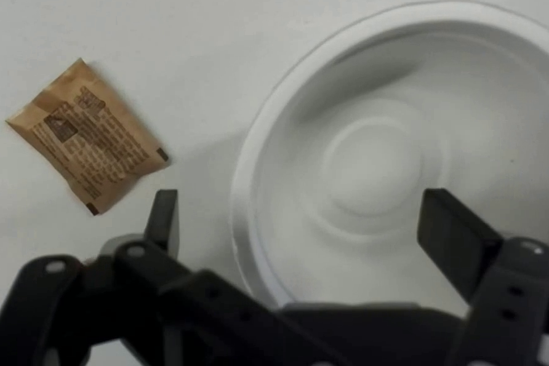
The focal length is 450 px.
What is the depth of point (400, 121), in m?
0.225
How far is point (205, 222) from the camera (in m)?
0.232
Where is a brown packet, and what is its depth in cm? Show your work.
Pixel: (89, 138)
Opposite edges: (45, 88), (132, 188)
Span in pixels = √((132 - 45)² + (188 - 88)²) = 133 px
Physical span ≈ 6.1 cm
Distance = focal length · physical span / span in pixels = 450 · 6.1 / 133 = 20.6 cm
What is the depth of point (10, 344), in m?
0.084
